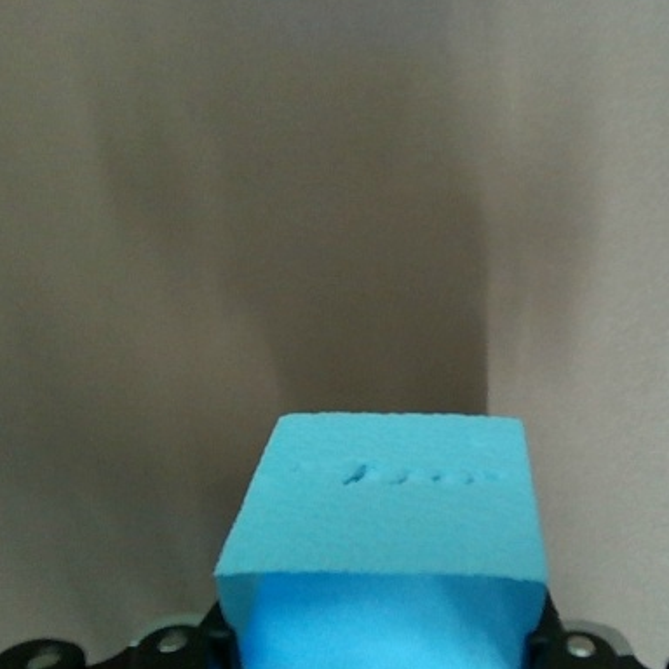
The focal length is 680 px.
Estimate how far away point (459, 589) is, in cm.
11.6
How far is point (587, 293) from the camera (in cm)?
19.3
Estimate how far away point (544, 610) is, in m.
0.13
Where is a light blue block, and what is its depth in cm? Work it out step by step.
Pixel: (380, 574)
Endpoints: (218, 587), (544, 587)
Size in pixels = 544 - 218 = 326 px
Real size ≈ 5.7 cm
Depth = focal length * real size / size in pixels = 680 * 5.7 / 326 = 11.9 cm
